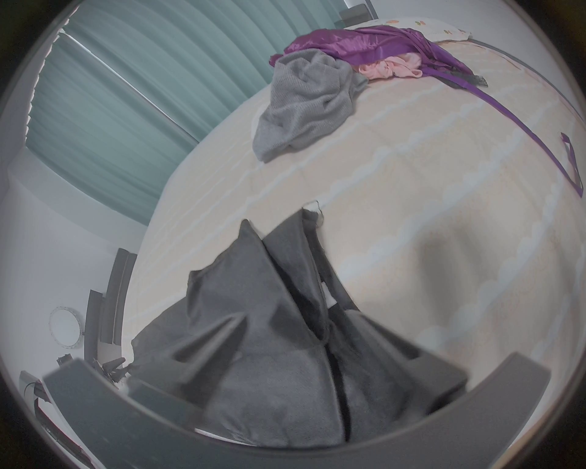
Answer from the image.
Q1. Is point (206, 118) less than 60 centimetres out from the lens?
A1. No

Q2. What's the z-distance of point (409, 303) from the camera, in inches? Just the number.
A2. 3.6

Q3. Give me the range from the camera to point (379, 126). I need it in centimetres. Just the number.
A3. 16.8

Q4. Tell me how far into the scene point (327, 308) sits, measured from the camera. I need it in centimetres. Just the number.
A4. 11.7

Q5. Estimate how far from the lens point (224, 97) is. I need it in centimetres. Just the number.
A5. 94.7

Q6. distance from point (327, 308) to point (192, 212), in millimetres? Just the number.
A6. 388

